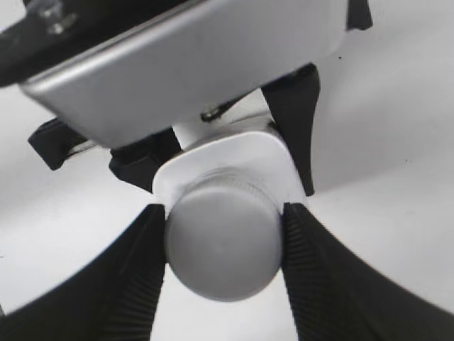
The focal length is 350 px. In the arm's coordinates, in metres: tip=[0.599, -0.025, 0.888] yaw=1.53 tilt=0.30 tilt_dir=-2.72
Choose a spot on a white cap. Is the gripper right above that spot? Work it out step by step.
White cap: pixel (223, 245)
Spot straight below the gripper: (225, 230)
Offset right in the picture ≈ 0.002 m
Offset up in the picture ≈ 0.004 m
Picture right, in the arm's axes = (cos(yaw), sin(yaw)) = (cos(1.53), sin(1.53)) = (0.041, 0.999)
Picture up, in the arm's axes = (-sin(yaw), cos(yaw)) = (-0.999, 0.041)
Move = offset right * picture right + offset up * picture up = 0.002 * (0.041, 0.999) + 0.004 * (-0.999, 0.041) = (-0.004, 0.002) m
Goal = tip + move = (0.599, -0.025) + (-0.004, 0.002) = (0.595, -0.023) m
Length of the move = sqrt((-0.004)^2 + 0.002^2) = 0.004 m
Lined up (within 0.02 m)? 0.004 < 0.02, so yes
